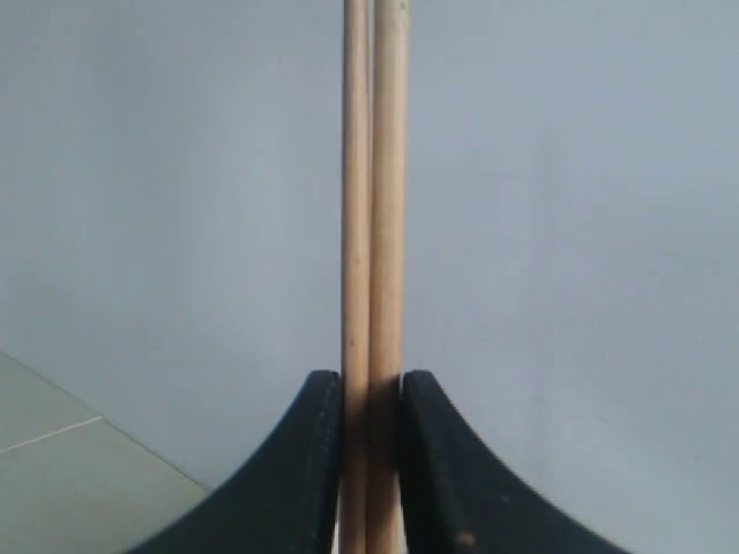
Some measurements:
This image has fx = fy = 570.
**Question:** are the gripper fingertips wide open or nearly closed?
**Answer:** nearly closed

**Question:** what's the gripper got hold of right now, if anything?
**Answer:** It's holding two thin, light-brown wooden sticks side by side.

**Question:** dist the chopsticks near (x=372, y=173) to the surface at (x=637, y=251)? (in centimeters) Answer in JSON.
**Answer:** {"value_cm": 22.2}

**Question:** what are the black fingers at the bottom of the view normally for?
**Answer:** They're for grasping and holding objects.

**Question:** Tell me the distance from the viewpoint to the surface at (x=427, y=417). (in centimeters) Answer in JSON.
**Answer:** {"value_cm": 9.5}

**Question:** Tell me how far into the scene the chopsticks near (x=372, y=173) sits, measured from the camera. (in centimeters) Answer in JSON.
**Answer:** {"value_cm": 11.4}

